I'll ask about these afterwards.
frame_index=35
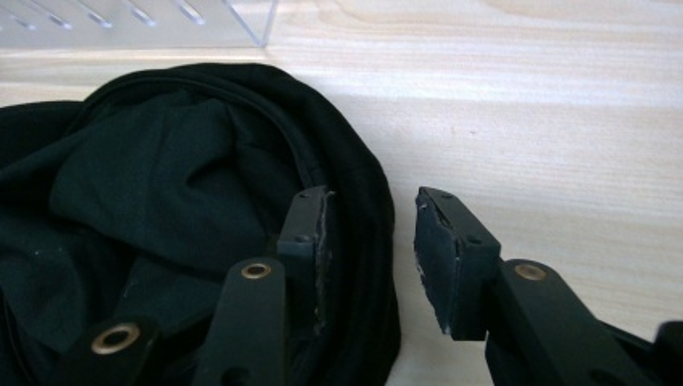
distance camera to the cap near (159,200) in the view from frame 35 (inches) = 5.4
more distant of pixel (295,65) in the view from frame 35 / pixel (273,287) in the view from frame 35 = pixel (295,65) in the view from frame 35
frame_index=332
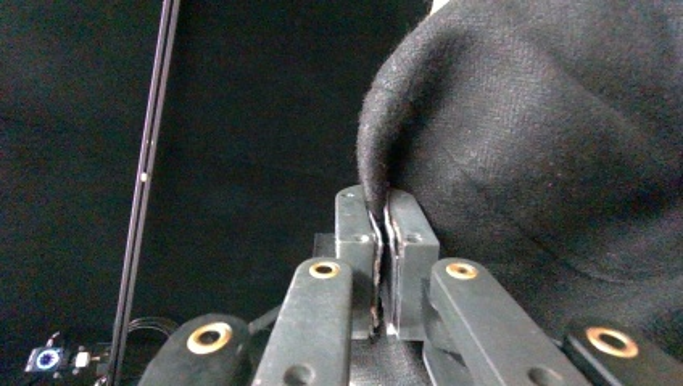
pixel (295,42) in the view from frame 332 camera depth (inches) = 43.9
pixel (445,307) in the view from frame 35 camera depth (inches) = 3.2
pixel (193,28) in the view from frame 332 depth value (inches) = 39.0
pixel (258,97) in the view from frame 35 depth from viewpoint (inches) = 6.3
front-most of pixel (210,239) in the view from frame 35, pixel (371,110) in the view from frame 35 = pixel (210,239) in the view from frame 35
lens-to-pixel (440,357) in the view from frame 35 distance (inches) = 6.4
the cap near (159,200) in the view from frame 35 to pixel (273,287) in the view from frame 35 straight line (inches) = 3.6
